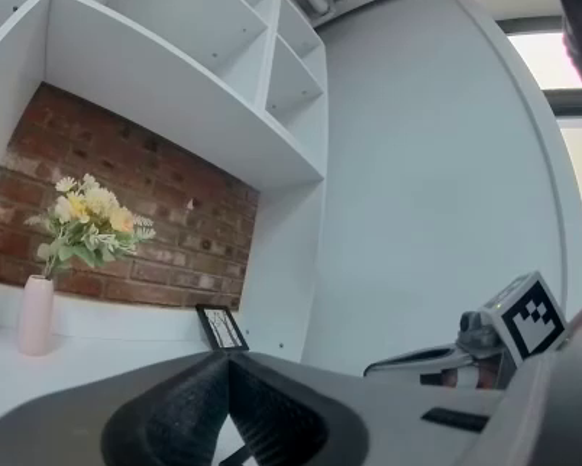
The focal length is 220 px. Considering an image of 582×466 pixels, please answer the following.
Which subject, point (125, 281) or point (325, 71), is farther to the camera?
point (325, 71)

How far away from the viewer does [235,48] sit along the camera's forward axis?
502 millimetres

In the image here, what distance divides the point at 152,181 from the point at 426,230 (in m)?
0.862

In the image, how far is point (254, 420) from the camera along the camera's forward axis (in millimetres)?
78

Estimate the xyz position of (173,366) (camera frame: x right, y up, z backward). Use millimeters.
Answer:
(-47, -59, -74)

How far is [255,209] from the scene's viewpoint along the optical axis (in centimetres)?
84.5

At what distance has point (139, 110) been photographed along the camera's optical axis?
350 mm

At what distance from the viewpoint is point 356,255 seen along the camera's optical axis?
84.0 cm

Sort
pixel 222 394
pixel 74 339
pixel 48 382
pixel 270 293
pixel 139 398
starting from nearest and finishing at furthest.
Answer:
pixel 139 398, pixel 222 394, pixel 48 382, pixel 74 339, pixel 270 293

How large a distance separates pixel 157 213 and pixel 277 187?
37.8 cm

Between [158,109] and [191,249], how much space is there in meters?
0.398

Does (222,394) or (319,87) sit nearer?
(222,394)

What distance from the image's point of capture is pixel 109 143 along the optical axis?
38.7 cm

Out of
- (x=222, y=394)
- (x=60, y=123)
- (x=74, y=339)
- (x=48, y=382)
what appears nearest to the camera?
(x=222, y=394)

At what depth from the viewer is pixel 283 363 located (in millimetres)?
92

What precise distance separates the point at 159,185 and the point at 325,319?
0.742 metres

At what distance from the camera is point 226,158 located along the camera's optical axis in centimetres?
55.0

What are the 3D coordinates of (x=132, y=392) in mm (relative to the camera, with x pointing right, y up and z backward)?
(-48, -54, -49)

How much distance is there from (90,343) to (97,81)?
0.512 meters

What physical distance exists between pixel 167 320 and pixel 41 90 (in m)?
0.644

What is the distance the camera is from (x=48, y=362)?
0.506 ft

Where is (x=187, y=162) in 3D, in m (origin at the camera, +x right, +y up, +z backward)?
(-0.299, 0.217, -0.585)
